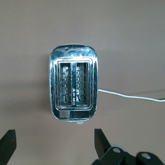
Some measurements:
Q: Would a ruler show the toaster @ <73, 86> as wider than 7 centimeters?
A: Yes.
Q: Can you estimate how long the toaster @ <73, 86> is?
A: About 24.7 centimeters.
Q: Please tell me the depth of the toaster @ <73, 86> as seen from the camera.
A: Roughly 42.4 centimeters from the viewpoint.
